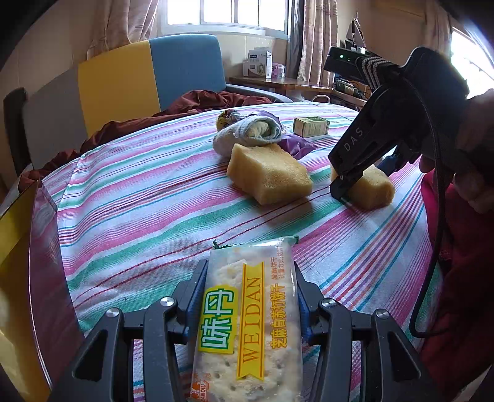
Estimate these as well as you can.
Operator: Counting pixel rows from the top of the image, which of the yellow sponge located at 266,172 or the cracker packet located at 247,356 has the higher row index?
Robot: the cracker packet
Operator: If fog creeps into the image from the bottom edge, which of the yellow sponge or the cracker packet located at 247,356 is swallowed first?
Robot: the cracker packet
